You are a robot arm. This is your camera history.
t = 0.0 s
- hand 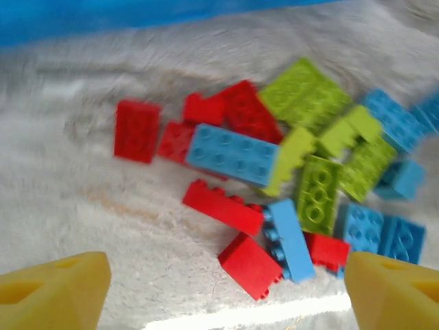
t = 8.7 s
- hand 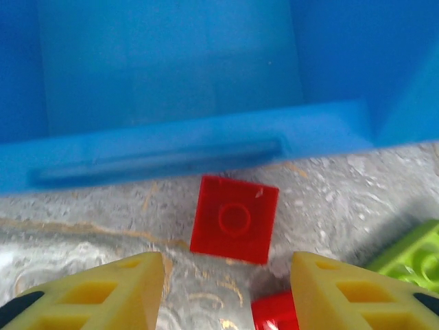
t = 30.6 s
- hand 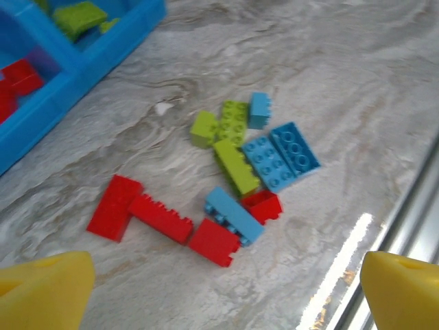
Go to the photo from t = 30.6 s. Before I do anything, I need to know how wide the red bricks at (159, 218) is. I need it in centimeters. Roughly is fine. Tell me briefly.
About 2 cm, judging by the image.
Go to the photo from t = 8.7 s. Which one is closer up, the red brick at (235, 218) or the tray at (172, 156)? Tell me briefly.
Should be the tray.
